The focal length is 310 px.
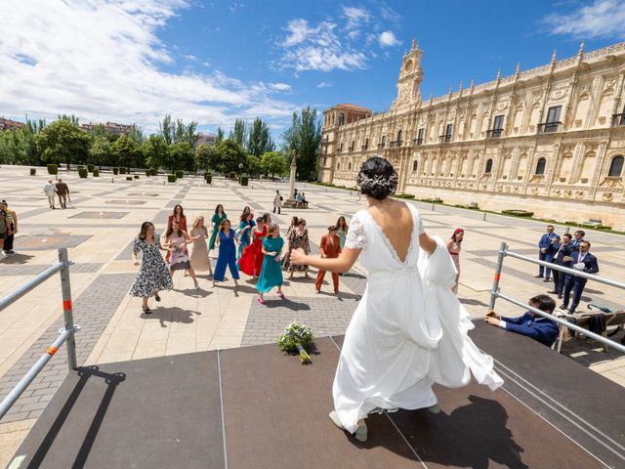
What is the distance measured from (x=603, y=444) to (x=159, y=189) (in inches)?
1369

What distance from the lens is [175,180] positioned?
141 feet

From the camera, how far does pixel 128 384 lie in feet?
10.5

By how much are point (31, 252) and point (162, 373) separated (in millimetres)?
8229

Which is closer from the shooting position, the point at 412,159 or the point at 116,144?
the point at 412,159

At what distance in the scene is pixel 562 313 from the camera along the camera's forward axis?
15.8ft

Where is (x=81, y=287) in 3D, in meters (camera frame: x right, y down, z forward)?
(-4.83, 1.11, 6.50)

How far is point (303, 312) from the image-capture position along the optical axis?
239 inches

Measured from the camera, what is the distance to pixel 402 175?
48562mm

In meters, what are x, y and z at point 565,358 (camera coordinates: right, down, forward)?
(3.22, 1.57, 3.95)

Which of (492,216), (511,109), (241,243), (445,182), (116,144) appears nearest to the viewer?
(241,243)

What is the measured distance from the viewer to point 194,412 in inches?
113

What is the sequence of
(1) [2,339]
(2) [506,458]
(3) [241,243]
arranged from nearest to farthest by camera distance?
(2) [506,458]
(1) [2,339]
(3) [241,243]

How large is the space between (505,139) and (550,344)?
36.1 meters

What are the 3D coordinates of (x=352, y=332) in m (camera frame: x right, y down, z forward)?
(0.34, 0.85, 2.69)

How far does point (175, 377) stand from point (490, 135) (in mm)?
40881

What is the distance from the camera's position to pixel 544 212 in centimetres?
2961

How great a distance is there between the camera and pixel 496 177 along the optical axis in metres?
34.4

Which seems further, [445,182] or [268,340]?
[445,182]

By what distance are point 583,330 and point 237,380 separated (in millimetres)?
3863

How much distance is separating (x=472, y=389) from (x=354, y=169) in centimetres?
6434

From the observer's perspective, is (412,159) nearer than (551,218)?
No

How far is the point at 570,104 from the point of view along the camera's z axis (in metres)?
28.4
